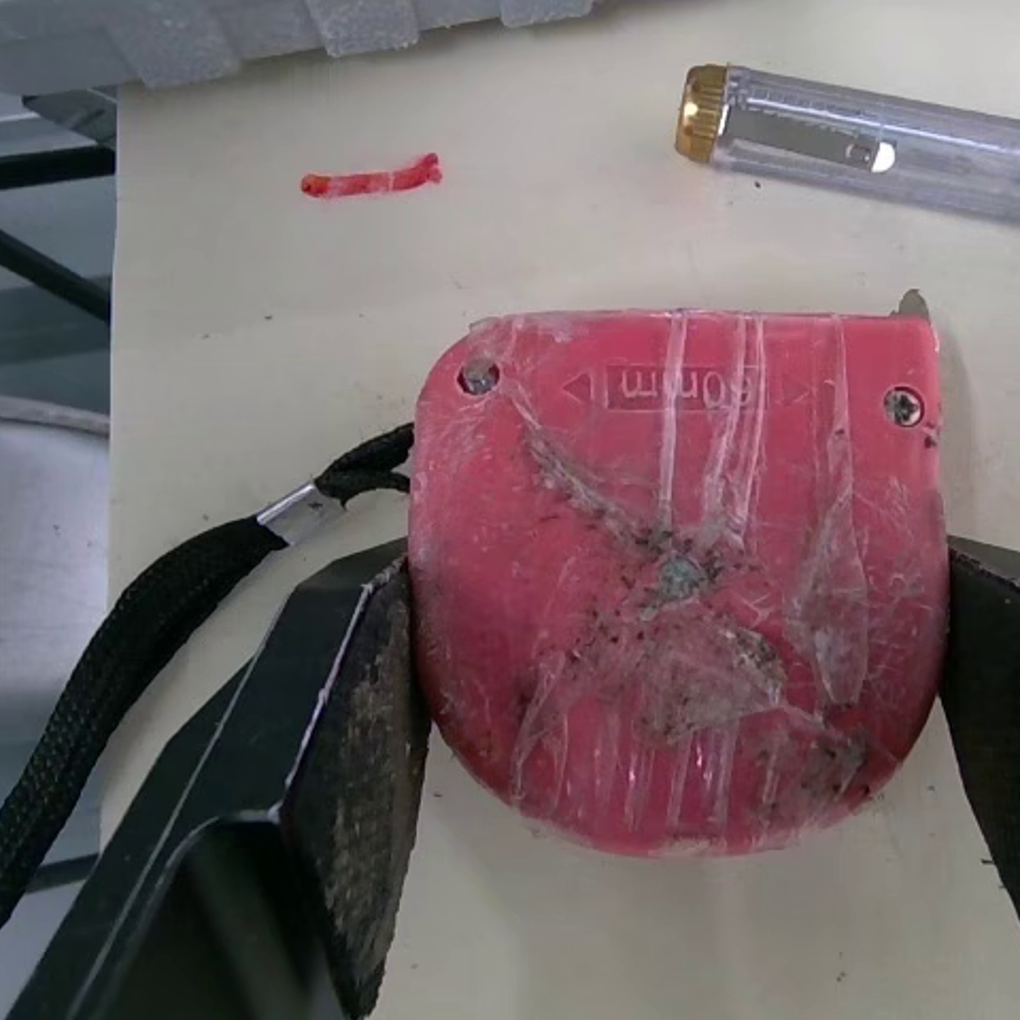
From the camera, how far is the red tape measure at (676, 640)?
roughly 8.3 centimetres
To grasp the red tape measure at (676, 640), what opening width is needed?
roughly 5.5 centimetres
